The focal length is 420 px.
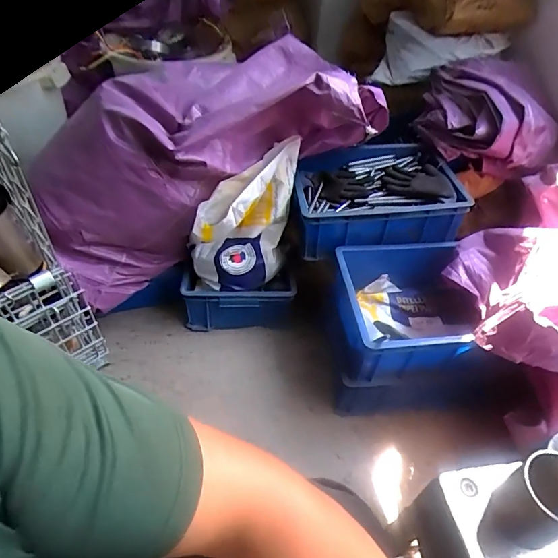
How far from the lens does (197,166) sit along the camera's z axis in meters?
0.836

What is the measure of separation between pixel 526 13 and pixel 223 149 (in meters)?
1.026

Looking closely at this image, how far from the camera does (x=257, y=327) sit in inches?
45.91

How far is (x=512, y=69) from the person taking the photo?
49.82 inches

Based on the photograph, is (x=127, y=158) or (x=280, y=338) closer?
(x=127, y=158)

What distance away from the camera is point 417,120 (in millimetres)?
1217

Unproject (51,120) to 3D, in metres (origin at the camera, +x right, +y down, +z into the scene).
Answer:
(-0.588, -0.408, 1.088)

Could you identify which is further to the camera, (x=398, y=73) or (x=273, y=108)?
(x=398, y=73)

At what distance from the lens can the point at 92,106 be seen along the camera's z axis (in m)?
0.901

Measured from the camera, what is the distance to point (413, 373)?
36.34 inches

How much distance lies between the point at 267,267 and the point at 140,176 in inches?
14.72

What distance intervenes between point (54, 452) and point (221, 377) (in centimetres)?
87.0

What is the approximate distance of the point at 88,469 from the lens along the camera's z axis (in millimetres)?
233

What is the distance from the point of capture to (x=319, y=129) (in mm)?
1060

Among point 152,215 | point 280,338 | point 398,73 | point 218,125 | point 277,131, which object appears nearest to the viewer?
point 218,125

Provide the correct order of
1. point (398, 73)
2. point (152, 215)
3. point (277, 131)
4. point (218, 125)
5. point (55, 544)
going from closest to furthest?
1. point (55, 544)
2. point (218, 125)
3. point (152, 215)
4. point (277, 131)
5. point (398, 73)

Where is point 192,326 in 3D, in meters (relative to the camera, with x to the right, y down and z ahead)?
(-0.238, 0.131, 1.157)

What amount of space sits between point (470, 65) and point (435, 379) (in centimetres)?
92.0

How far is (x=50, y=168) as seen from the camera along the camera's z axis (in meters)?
1.034

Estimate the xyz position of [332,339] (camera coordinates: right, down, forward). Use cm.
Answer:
(13.8, 15.7, 108.5)

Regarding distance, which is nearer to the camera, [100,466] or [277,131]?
[100,466]

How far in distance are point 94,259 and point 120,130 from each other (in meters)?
0.304

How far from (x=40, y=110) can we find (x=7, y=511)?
1143 millimetres
